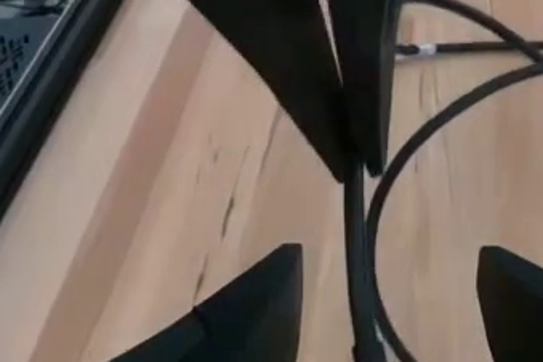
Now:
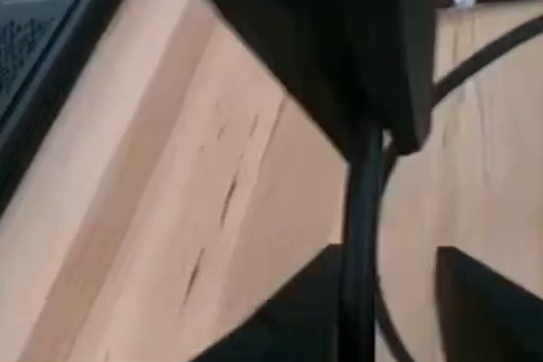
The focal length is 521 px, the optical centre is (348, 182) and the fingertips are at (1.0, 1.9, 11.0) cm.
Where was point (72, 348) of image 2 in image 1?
[86, 344]
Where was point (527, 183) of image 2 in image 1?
[486, 205]
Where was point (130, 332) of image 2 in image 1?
[139, 329]
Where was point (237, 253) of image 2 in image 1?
[241, 260]
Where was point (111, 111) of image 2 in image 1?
[104, 133]
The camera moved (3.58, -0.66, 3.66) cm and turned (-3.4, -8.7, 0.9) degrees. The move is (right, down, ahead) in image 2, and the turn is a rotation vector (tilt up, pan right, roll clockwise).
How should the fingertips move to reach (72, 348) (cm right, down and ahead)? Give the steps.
Same point in image 1: (86, 344)
Lens distortion: small
Corrected for the turn = (86, 344) rotated by (3.4, 8.7, -0.9) degrees = (184, 305)
Parallax in x = 184 - 72 = 112 px
Pixels from centre = 184 - 348 = -164 px
Depth = (focal length · move right - pixels from centre · move ahead) / parallax = (521 · 3.58 - (-164) · 3.66) / 112 = (1865.18 - (-600.24)) / 112 = 2465.42 / 112 = 22.0 cm
Right of the camera = (x - centre x) · depth / focal length = (72 - 348) · 22.0 / 521 = -11.7 cm
Down from the camera = (y - centre y) · depth / focal length = (348 - 182) · 22.0 / 521 = 7.0 cm
Offset = (right, down, depth) - fingertips = (-11.7, 7.0, 22.0) - (1.0, 1.9, 11.0) = (-12.7, 5.1, 11.0) cm
If I closed now, would that point be between the fingertips? no
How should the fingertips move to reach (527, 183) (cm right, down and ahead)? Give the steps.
Same point in image 1: (486, 205)
Lens distortion: small
Corrected for the turn = (486, 205) rotated by (3.4, 8.7, -0.9) degrees = (575, 171)
Parallax in x = 575 - 527 = 48 px
Pixels from centre = 575 - 348 = 227 px
Depth = (focal length · move right - pixels from centre · move ahead) / parallax = (521 · 3.58 - 227 · 3.66) / 48 = (1865.18 - 830.82) / 48 = 1034.36 / 48 = 21.5 cm
Right of the camera = (x - centre x) · depth / focal length = (527 - 348) · 21.5 / 521 = 7.4 cm
Down from the camera = (y - centre y) · depth / focal length = (183 - 182) · 21.5 / 521 = 0.0 cm
Offset = (right, down, depth) - fingertips = (7.4, 0.0, 21.5) - (1.0, 1.9, 11.0) = (6.4, -1.9, 10.5) cm
If I closed now, would that point be between the fingertips? no
